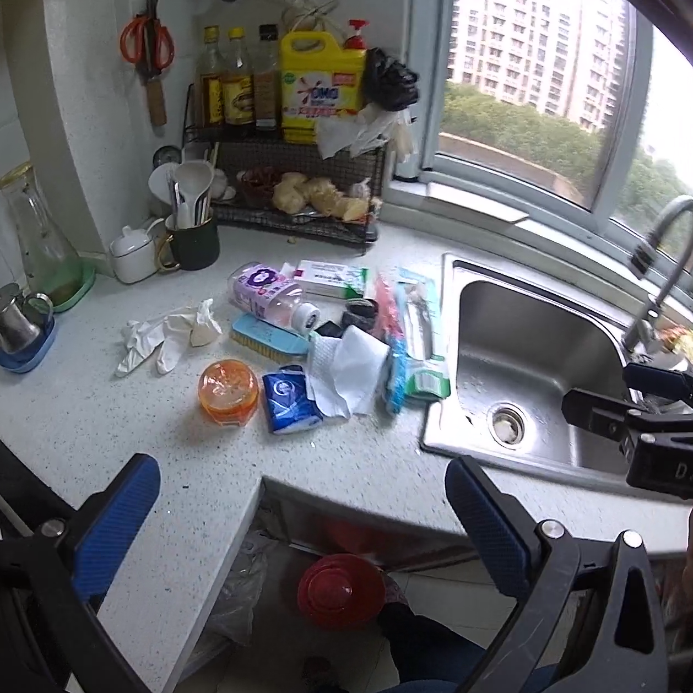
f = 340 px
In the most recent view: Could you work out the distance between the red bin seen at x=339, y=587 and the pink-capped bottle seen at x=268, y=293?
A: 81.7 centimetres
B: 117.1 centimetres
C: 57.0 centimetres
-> A
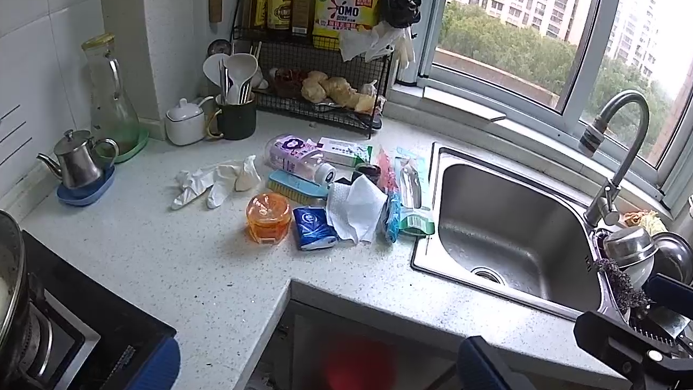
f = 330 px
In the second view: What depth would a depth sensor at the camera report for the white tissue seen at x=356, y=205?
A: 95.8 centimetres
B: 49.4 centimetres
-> B
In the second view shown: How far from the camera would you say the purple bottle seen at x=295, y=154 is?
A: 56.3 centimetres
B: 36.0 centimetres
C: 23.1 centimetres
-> A
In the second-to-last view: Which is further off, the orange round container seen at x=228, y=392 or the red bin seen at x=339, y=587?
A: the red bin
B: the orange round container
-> A
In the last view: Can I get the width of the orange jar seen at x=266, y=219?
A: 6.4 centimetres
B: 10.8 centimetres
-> A
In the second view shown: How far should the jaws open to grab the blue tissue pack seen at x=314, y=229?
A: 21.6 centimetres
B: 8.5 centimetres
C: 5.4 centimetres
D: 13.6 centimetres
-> C
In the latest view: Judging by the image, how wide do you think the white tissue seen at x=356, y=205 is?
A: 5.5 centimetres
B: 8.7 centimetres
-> B
